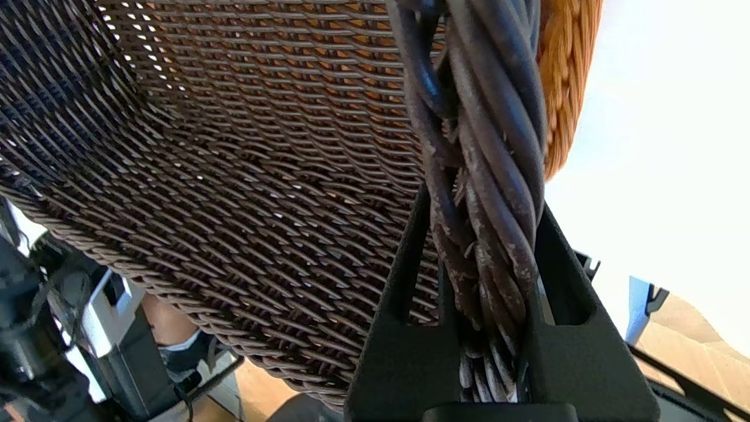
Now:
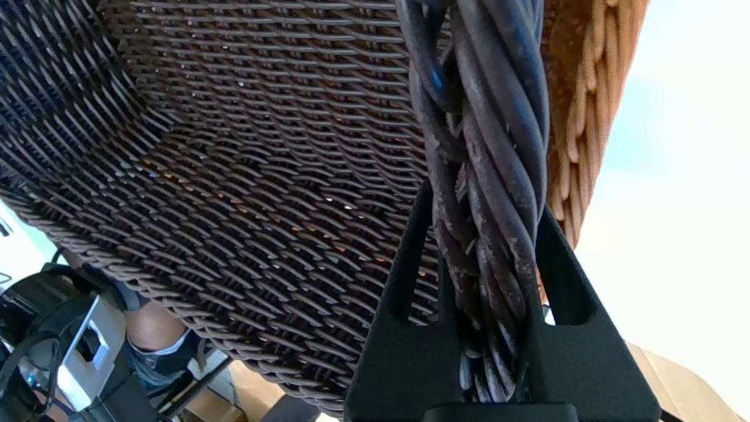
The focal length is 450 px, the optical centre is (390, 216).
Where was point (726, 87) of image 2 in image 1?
[699, 20]
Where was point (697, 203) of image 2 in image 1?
[680, 141]
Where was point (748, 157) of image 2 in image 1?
[725, 90]
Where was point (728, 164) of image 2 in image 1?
[706, 98]
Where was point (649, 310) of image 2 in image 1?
[640, 257]
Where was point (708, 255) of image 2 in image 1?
[695, 196]
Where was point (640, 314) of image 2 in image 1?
[631, 261]
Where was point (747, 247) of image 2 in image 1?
[733, 186]
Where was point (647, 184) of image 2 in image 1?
[630, 123]
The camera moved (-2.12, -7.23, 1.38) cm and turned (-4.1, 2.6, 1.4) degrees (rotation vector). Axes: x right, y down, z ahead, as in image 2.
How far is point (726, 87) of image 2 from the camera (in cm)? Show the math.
Same point in image 1: (699, 20)
Lens distortion: too large to triangulate
Estimated depth ~ 25.7 cm
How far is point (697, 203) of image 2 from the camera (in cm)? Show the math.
Same point in image 1: (680, 141)
Lens distortion: too large to triangulate
Estimated depth ~ 29.8 cm
